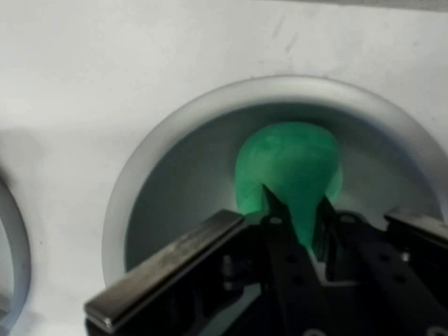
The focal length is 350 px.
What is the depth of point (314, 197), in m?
0.148
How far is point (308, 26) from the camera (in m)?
0.153
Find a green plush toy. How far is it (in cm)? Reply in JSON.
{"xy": [289, 156], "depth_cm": 14.9}
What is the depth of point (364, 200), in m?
0.165
